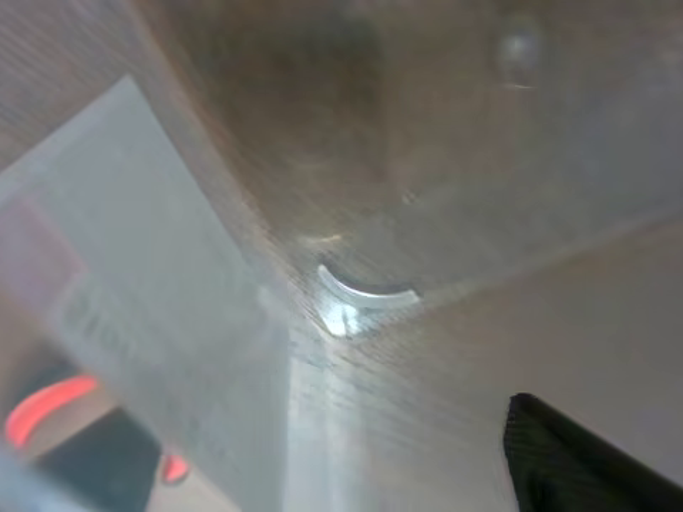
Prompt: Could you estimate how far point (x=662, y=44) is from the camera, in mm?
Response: 133 millimeters.

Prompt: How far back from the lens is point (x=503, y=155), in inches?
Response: 5.7 inches.

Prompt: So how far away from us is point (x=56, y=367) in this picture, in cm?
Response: 16.7 centimeters.

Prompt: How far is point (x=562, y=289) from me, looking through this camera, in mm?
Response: 179 millimeters.

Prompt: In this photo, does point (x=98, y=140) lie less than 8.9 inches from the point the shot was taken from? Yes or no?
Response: Yes.

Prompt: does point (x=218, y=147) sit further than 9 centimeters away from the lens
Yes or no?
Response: Yes.

